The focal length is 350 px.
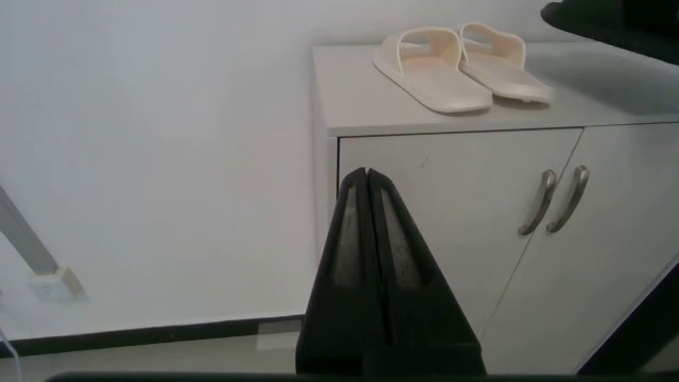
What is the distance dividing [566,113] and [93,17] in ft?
2.268

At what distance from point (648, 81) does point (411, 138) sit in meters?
0.446

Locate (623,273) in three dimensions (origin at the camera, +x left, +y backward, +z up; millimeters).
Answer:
(-493, -574, -134)

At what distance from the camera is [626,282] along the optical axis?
59.5cm

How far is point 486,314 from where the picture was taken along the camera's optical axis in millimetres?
595

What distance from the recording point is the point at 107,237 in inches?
30.52

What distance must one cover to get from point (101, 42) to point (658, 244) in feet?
3.169

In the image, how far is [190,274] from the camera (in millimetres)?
876

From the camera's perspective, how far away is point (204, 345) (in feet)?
3.340

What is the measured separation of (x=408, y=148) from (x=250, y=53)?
38.3 centimetres

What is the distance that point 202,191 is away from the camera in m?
0.738

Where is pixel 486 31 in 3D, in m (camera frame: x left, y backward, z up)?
(-0.201, -0.451, 0.219)

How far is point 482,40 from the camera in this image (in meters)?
0.468

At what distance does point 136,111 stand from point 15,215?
1.212 ft

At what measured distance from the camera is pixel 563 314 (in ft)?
2.080

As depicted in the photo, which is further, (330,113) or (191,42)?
(191,42)

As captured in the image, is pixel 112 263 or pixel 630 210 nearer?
pixel 630 210

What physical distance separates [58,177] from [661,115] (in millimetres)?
982

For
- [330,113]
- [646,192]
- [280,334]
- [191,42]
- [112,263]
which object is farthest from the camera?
[280,334]

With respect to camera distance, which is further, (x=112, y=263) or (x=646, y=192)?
(x=112, y=263)

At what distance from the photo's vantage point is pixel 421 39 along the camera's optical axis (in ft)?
1.476

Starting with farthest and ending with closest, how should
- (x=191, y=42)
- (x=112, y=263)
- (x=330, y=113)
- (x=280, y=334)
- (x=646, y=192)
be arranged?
(x=280, y=334)
(x=112, y=263)
(x=191, y=42)
(x=646, y=192)
(x=330, y=113)

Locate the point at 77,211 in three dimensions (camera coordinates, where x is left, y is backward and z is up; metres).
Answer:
(0.553, -0.728, -0.035)
